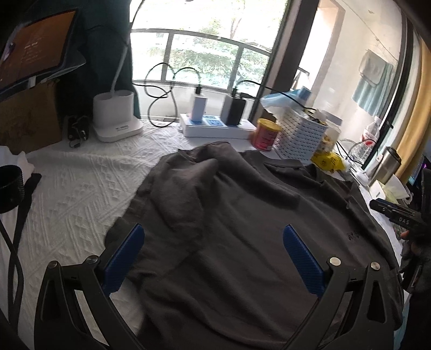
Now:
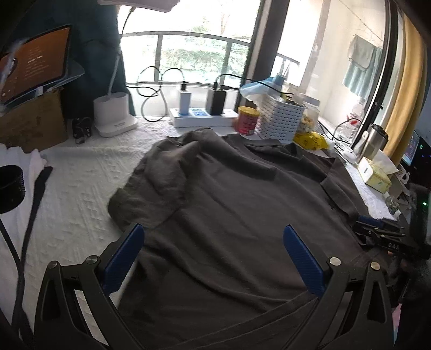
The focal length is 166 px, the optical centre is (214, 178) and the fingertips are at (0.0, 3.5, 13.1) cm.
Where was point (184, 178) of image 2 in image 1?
[201, 209]
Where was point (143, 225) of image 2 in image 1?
[151, 270]
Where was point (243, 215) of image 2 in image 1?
[268, 255]
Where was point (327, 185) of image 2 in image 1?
[348, 215]
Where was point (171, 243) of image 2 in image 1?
[187, 294]
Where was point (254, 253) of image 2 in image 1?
[279, 298]
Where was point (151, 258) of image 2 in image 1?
[165, 315]
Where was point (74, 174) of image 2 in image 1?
[65, 187]
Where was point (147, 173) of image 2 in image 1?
[155, 198]
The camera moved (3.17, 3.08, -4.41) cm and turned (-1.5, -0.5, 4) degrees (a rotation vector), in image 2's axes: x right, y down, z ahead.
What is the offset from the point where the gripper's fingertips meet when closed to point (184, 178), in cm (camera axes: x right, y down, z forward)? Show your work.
Match in image 1: (201, 209)
Lens distortion: small
Corrected for the turn = (201, 209) rotated by (1.5, 0.5, -4) degrees = (205, 205)
Parallax in y = 205 - 178 = 27 px
Pixels from centre = 205 - 178 = 27 px
Depth = (focal length · move down - pixels from centre · move ahead) / parallax = (166 · 3.08 - 27 · (-4.41)) / 27 = (511.28 - (-119.07)) / 27 = 630.35 / 27 = 23.3 cm
Right of the camera = (x - centre x) · depth / focal length = (184 - 214) · 23.3 / 166 = -4.2 cm
Down from the camera = (y - centre y) · depth / focal length = (178 - 178) · 23.3 / 166 = 0.0 cm
Offset = (right, down, depth) - fingertips = (-4.2, 0.0, 23.3) - (0.0, 3.5, 13.1) = (-4.2, -3.5, 10.2) cm
Between the fingers? no
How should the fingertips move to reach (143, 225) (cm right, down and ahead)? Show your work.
Match in image 1: (151, 270)
Lens distortion: too large to triangulate
Depth ≈ 17.4 cm
Right of the camera ≈ -8.2 cm
Down from the camera ≈ 5.5 cm
Offset = (right, down, depth) - fingertips = (-8.2, 5.5, 17.4) - (0.0, 3.5, 13.1) = (-8.2, 2.0, 4.3) cm
Between the fingers? no
